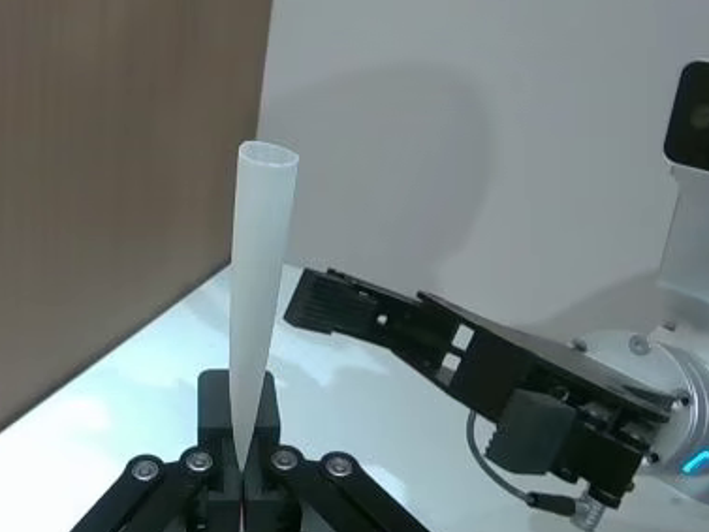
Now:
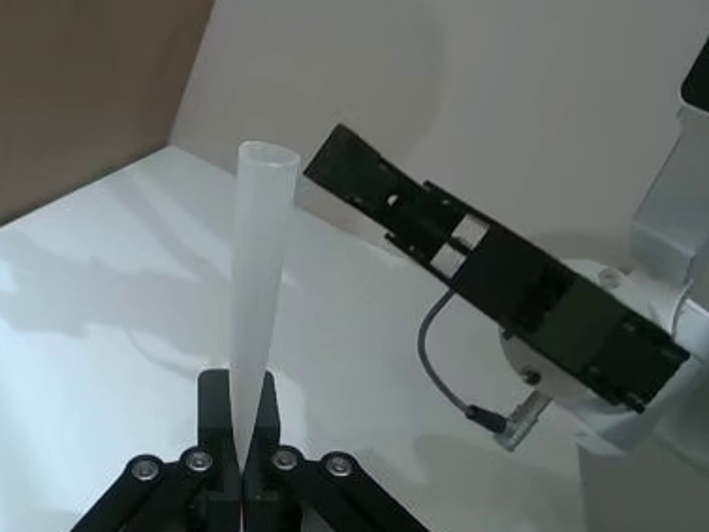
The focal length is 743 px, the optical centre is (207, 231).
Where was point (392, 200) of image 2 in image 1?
[381, 319]
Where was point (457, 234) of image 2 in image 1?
[456, 341]
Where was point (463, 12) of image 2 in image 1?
[497, 74]
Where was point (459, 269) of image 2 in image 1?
[454, 376]
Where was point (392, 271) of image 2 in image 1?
hidden
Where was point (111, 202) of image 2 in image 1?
[191, 320]
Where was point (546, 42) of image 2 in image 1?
[587, 85]
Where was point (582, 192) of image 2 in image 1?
[665, 225]
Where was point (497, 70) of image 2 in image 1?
[545, 122]
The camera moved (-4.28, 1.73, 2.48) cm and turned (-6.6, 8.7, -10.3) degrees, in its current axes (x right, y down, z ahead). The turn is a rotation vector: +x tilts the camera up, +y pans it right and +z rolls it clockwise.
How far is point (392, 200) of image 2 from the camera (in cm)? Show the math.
Same point in image 1: (381, 319)
Lens distortion: small
Without the rotation = (381, 319) rotated by (6.6, -8.7, 10.3) degrees = (254, 251)
Shift in x = 254 - 392 = -138 px
Pixels from centre = 254 - 207 = 47 px
Depth = (focal length * move right - pixels from centre * move ahead) / shift = (743 * (-4.28) - 47 * 2.48) / (-138) = (-3180.04 - 116.56) / (-138) = -3296.6 / (-138) = 23.9 cm
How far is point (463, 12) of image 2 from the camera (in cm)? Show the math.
Same point in image 1: (497, 74)
Lens distortion: small
Without the rotation = (497, 74) rotated by (6.6, -8.7, 10.3) degrees = (410, 36)
Shift in x = 410 - 463 = -53 px
Pixels from centre = 410 - 207 = 203 px
Depth = (focal length * move right - pixels from centre * move ahead) / shift = (743 * (-4.28) - 203 * 2.48) / (-53) = (-3180.04 - 503.44) / (-53) = -3683.48 / (-53) = 69.5 cm
